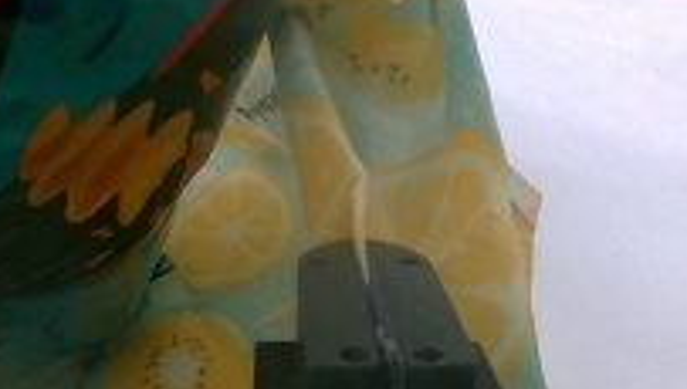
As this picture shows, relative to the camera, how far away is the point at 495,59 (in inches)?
13.20

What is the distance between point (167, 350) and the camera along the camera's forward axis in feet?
0.626

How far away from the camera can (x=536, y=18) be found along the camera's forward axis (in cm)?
35.7

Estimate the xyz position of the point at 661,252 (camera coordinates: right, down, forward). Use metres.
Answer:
(0.100, 0.019, 0.238)

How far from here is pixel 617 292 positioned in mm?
227

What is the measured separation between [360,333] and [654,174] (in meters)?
0.210

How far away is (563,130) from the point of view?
29.1cm

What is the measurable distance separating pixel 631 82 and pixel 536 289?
121 mm

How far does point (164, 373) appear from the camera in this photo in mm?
188

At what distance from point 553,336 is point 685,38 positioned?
17.6cm

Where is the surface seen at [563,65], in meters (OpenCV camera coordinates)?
(0.093, -0.054, 0.325)

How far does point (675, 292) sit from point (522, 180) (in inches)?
2.65

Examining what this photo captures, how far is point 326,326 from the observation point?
88 millimetres

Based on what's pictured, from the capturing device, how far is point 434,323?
90mm

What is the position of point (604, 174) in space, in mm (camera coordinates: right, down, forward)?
(92, -7, 269)

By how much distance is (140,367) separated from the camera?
0.618 ft

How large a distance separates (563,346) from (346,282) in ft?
0.427
